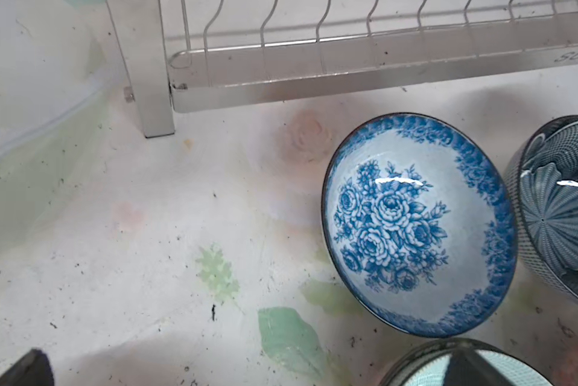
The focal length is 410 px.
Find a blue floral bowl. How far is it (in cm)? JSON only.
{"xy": [417, 209], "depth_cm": 28.3}
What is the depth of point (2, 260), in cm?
24.7
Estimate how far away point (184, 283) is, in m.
0.26
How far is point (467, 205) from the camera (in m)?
0.27
